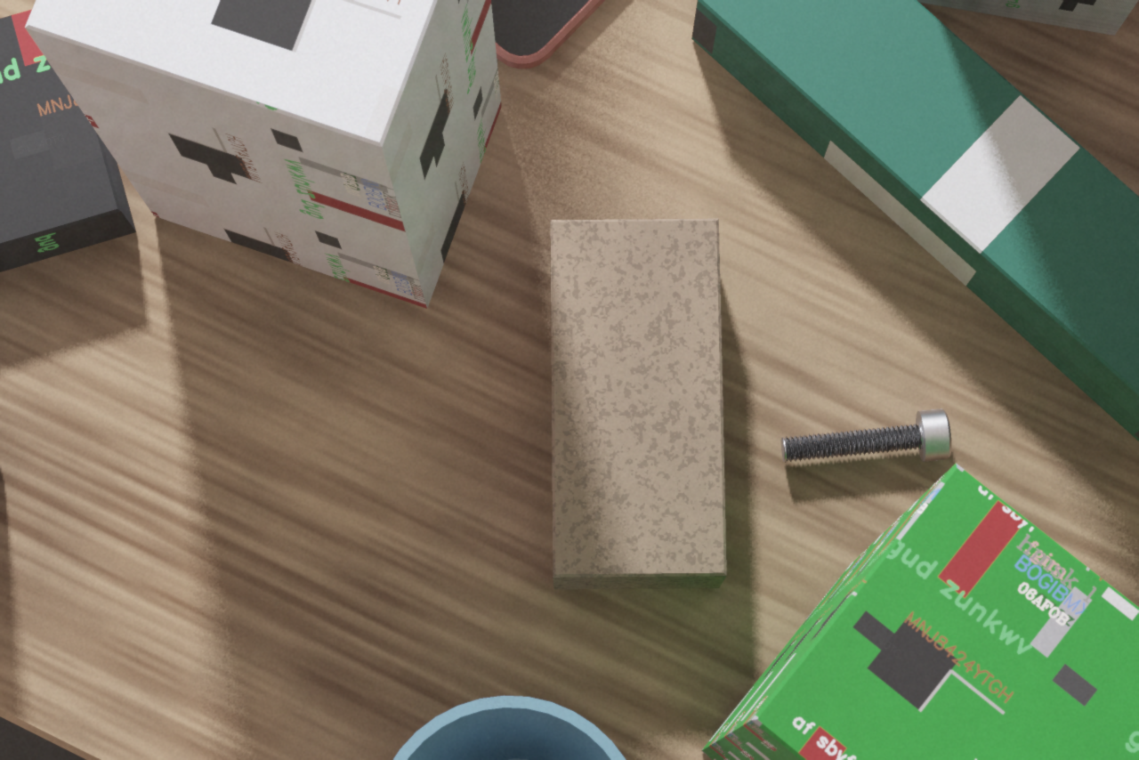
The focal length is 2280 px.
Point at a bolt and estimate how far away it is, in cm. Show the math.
Position in the image: (882, 440)
Edge pixels: (781, 450), (950, 433)
Apparent span = sqrt((950 - 781)**2 + (450 - 433)**2) = 170 px
Actual span ~ 5.0 cm
Depth = focal length * actual span / apparent span = 2280 * 5.0 / 170 = 67.1 cm
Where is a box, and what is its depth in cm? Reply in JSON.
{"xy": [292, 120], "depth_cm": 53.4}
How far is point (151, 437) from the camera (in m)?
0.687
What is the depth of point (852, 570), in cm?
60.9
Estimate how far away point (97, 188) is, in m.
0.675
